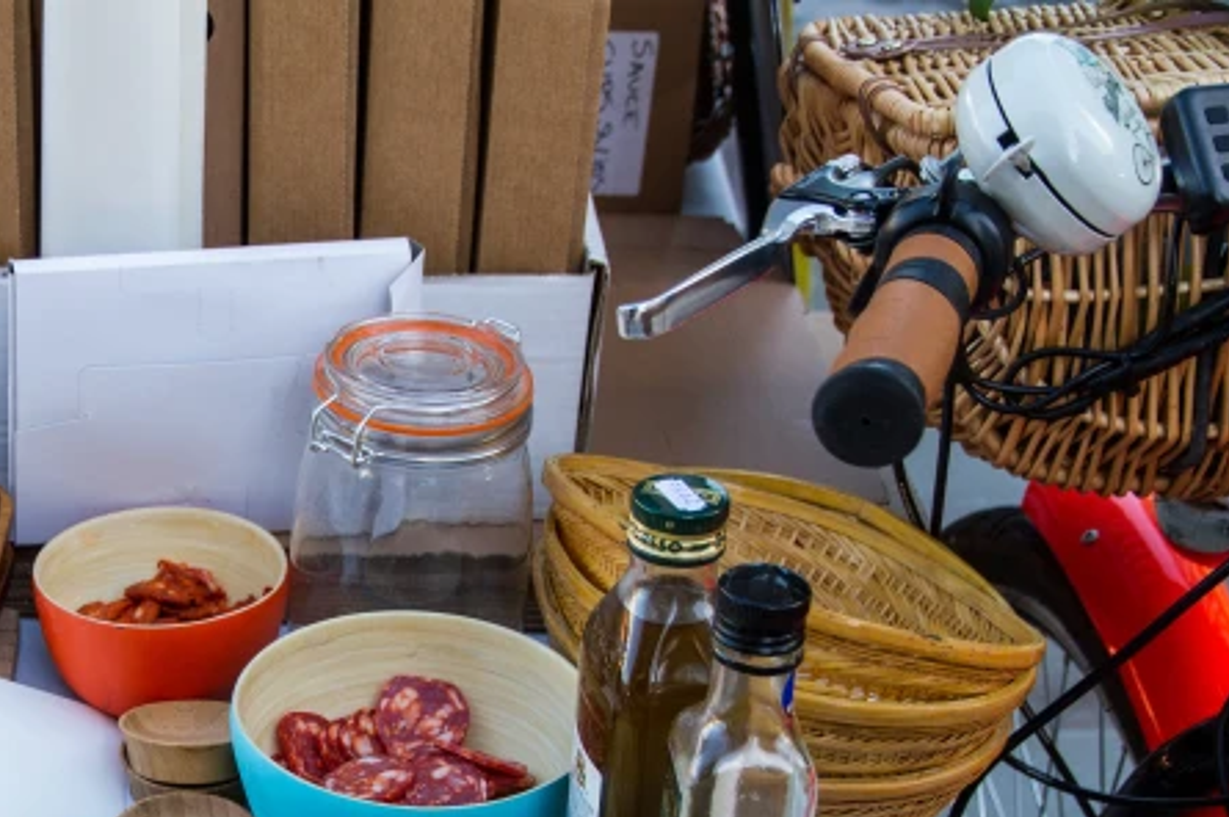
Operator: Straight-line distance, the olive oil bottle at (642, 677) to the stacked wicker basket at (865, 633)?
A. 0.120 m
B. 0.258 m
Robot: A.
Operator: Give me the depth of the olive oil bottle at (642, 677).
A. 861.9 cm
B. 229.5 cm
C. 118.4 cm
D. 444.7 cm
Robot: C.
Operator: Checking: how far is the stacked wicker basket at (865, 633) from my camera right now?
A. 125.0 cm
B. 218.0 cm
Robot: A.
